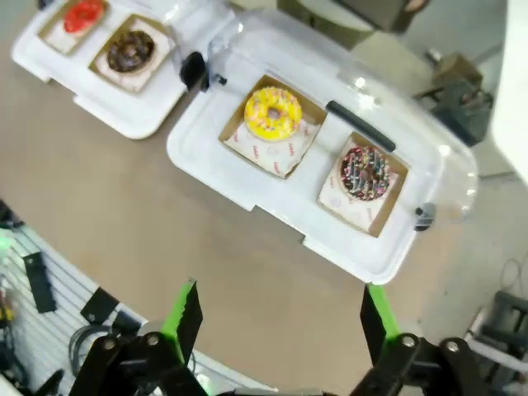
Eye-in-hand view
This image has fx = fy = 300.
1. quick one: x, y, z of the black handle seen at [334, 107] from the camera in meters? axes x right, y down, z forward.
(0.076, -0.105, 0.308)
